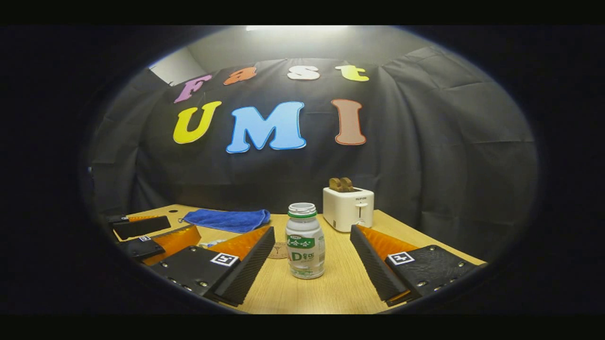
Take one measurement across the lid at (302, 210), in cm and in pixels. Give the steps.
Physical size ~ 3.4 cm
Edges: (289, 210), (315, 210)
Size in pixels = 315 - 289 = 26 px
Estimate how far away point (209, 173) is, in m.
0.684
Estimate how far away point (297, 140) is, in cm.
64.2
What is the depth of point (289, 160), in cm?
65.6
